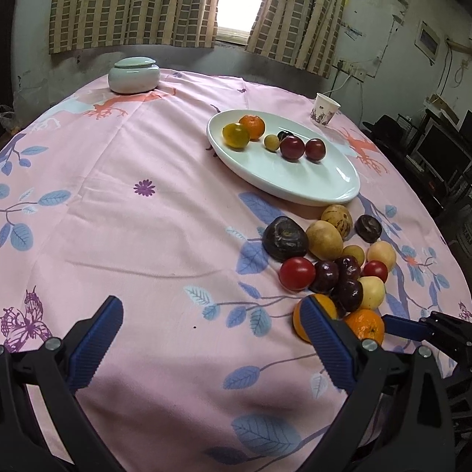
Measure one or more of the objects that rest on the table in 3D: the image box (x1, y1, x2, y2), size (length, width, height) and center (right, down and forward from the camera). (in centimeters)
red tomato: [278, 257, 316, 291]; [2.9, 2.5, 2.6]; [5.3, 3.7, 19.8] cm

